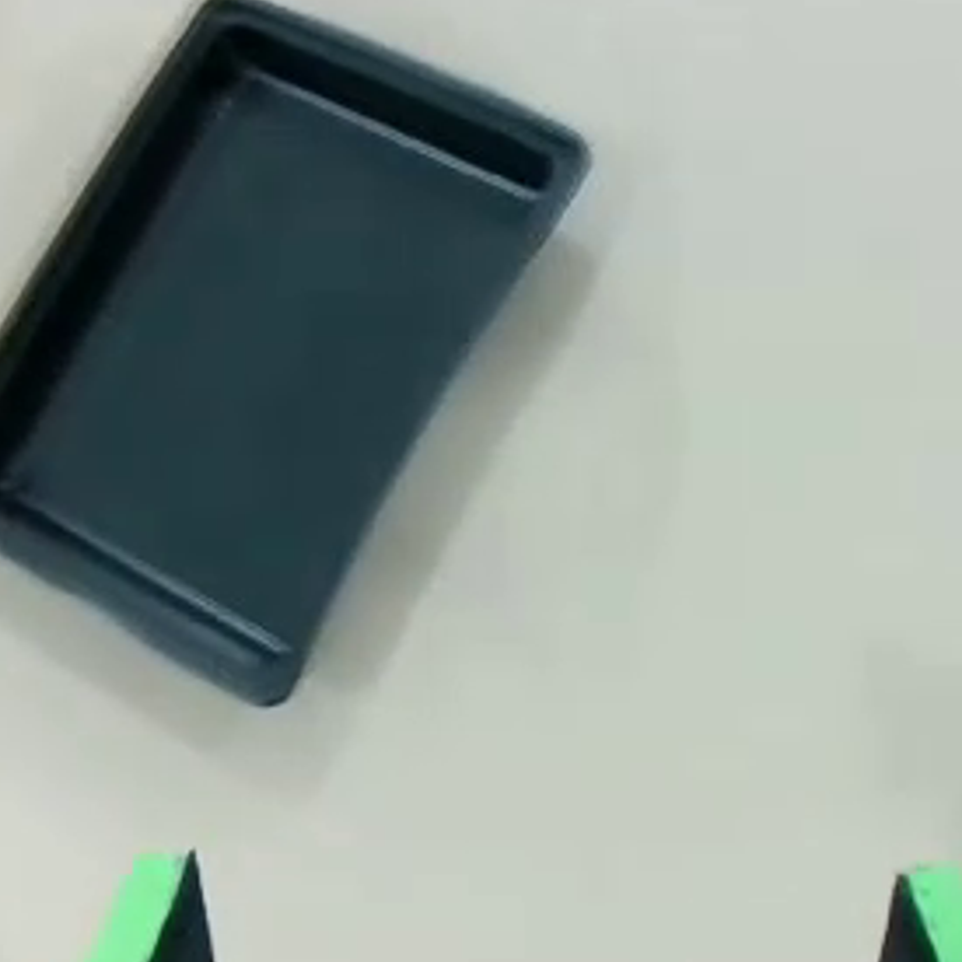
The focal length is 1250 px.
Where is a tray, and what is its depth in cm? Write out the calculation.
Position in the image: (309, 215)
Endpoints: (94, 601), (401, 59)
Size in pixels = sqrt((401 - 94)^2 + (601 - 59)^2) = 623 px
Actual size ≈ 18.8 cm
Depth = focal length * actual size / size in pixels = 1250 * 18.8 / 623 = 37.7 cm
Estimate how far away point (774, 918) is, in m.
0.35
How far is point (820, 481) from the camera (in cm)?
36.9
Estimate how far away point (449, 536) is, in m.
0.37
